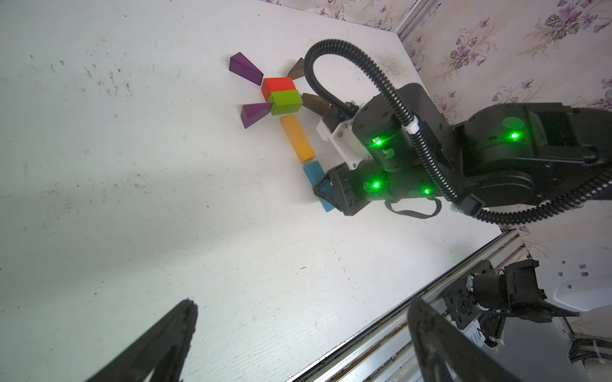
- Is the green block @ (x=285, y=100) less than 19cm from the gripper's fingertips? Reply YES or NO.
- NO
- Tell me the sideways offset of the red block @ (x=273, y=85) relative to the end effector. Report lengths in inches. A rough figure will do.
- 2in to the left
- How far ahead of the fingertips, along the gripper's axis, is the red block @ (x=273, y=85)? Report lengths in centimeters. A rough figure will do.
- About 38cm
